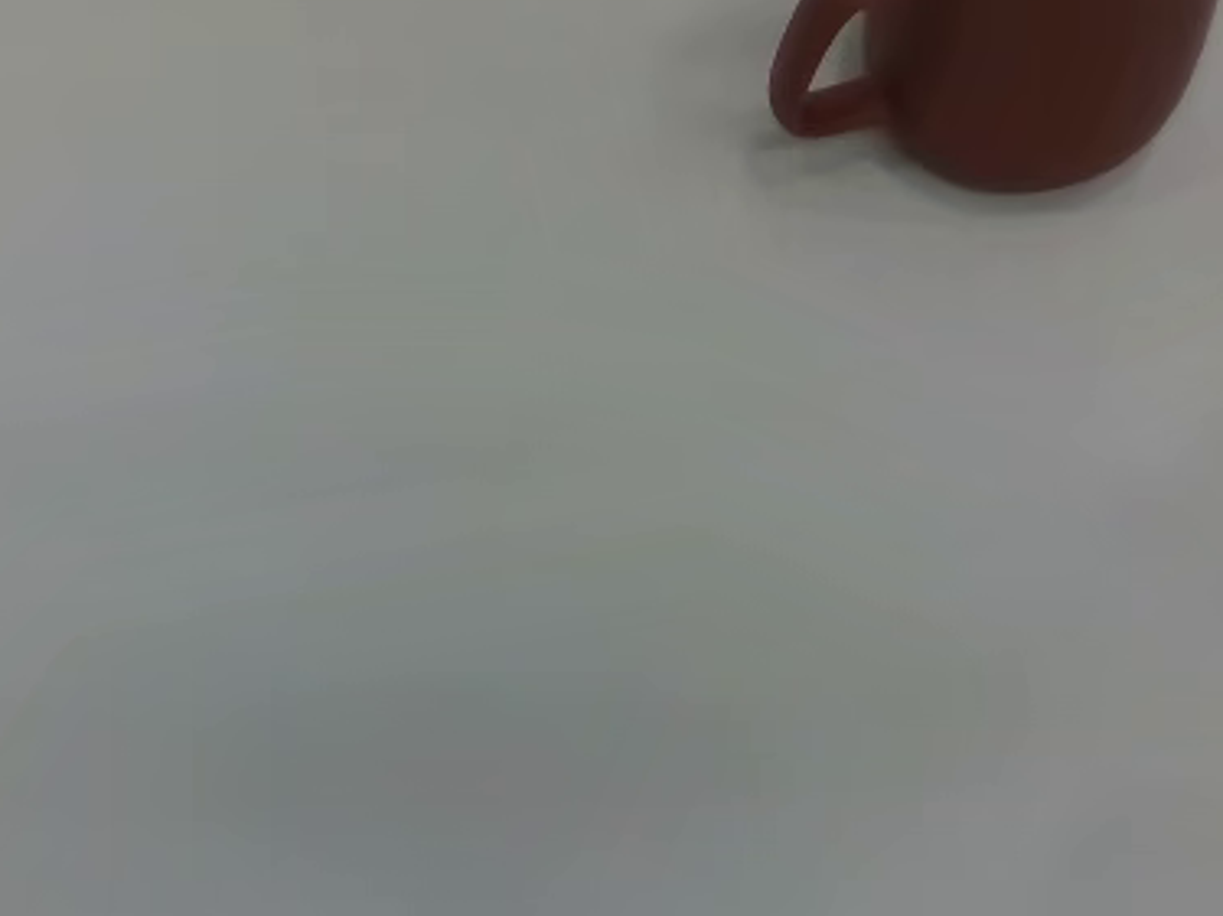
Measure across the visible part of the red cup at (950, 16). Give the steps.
Actual size: about 11.2 cm
Endpoints: (794, 16), (1214, 16)
Apparent size = 1214 - 794 = 420 px
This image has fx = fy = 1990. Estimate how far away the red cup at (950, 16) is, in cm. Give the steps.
Distance from the camera = focal length * actual size / apparent size = 1990 * 11.2 / 420 = 53.1 cm
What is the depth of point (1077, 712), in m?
0.52
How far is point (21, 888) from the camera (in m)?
0.49
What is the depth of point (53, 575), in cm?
53.2
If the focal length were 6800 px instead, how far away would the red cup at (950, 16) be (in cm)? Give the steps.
Distance from the camera = focal length * actual size / apparent size = 6800 * 11.2 / 420 = 181.3 cm
